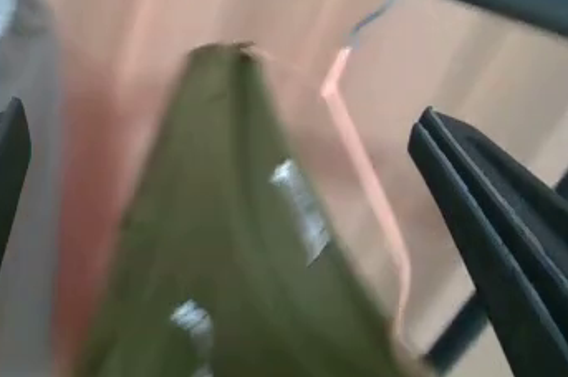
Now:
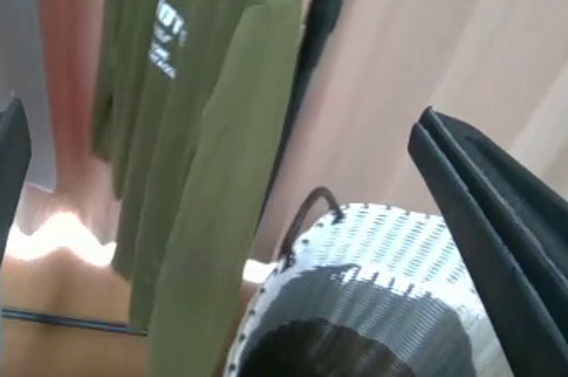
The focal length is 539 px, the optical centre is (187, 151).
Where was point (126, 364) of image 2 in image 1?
out of view
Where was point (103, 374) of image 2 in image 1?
out of view
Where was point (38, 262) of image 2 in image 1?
out of view
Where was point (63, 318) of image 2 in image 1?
out of view
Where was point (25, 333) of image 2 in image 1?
out of view
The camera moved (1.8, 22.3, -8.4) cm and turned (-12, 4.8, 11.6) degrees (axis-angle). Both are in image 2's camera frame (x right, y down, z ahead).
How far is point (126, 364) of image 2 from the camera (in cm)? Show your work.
Match in image 1: out of view, so can't triangulate
Depth by eye ≈ 100.5 cm
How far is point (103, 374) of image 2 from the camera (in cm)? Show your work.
Match in image 1: out of view, so can't triangulate
Depth by eye ≈ 98.6 cm
